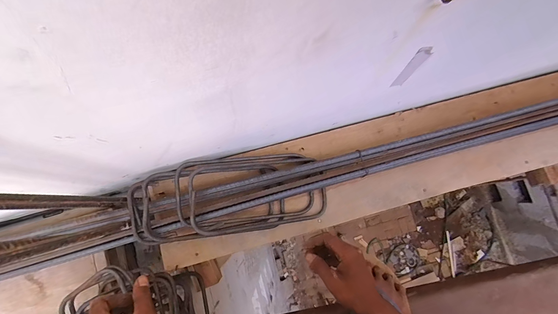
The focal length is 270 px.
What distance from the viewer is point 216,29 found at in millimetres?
181

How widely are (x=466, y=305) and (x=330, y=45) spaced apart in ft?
1.800

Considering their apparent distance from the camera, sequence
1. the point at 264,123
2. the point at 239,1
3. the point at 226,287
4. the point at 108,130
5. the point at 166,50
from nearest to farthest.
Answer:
the point at 239,1, the point at 166,50, the point at 108,130, the point at 264,123, the point at 226,287

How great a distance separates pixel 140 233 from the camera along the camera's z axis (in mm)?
478

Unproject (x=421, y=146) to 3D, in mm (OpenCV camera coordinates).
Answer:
(259, -20, 499)

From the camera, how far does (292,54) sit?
0.780 feet

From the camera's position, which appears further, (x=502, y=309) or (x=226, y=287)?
(x=226, y=287)

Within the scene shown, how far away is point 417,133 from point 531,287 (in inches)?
13.25

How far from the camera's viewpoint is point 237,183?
1.629 feet

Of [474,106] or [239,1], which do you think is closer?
[239,1]

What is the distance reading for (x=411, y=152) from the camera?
19.59 inches

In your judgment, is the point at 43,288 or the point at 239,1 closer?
the point at 239,1

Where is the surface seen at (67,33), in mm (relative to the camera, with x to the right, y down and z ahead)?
(-116, -67, 150)

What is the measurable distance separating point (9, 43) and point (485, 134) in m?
0.642

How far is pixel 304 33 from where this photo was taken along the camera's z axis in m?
0.213

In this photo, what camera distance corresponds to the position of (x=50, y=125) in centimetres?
24.8

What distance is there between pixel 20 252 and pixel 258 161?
33.1 cm

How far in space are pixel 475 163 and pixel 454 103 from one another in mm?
130

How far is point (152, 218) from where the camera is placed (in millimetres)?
528

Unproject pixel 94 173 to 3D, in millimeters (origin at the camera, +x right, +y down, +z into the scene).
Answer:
(-290, 26, 432)

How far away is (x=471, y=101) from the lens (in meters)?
0.552

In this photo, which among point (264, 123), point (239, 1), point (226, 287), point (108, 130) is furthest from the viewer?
point (226, 287)
